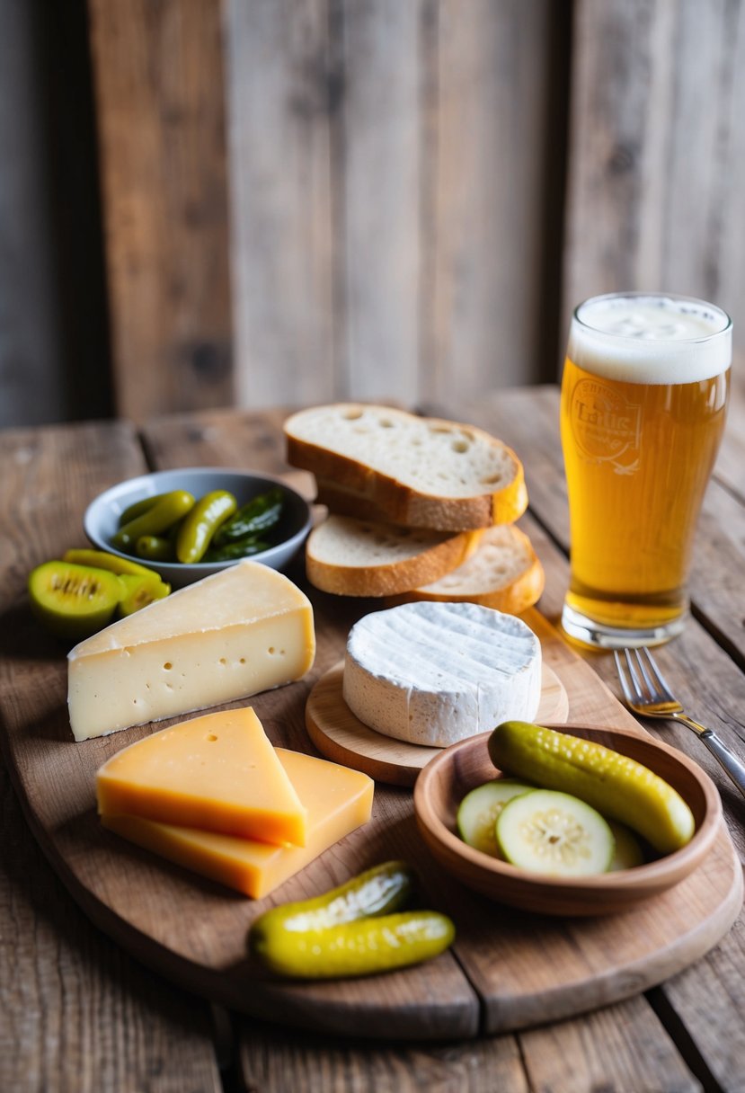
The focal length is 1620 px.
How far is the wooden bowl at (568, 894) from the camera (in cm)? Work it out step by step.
Opposite edges: (415, 821), (723, 821)
Real span ≈ 11.0 cm
Span in the image = 723 - 415 = 308 px
Depth = focal length × real span / span in the image = 1620 × 11.0 / 308 = 57.9 cm
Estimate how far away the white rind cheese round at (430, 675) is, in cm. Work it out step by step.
Opposite edges: (343, 675), (541, 675)
Real span ≈ 8.3 cm
Span in the image = 541 - 343 = 198 px
Depth = focal length × real span / span in the image = 1620 × 8.3 / 198 = 67.9 cm
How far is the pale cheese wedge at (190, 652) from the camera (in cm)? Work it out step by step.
Opposite edges: (67, 690), (312, 607)
Real span ≈ 11.3 cm
Span in the image = √((312 - 67)² + (690 - 607)²) = 259 px
Depth = focal length × real span / span in the image = 1620 × 11.3 / 259 = 70.7 cm
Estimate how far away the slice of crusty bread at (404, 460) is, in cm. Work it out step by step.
Opposite edges: (285, 441), (527, 497)
Real span ≈ 12.7 cm
Span in the image = √((527 - 285)² + (497 - 441)²) = 248 px
Depth = focal length × real span / span in the image = 1620 × 12.7 / 248 = 83.0 cm
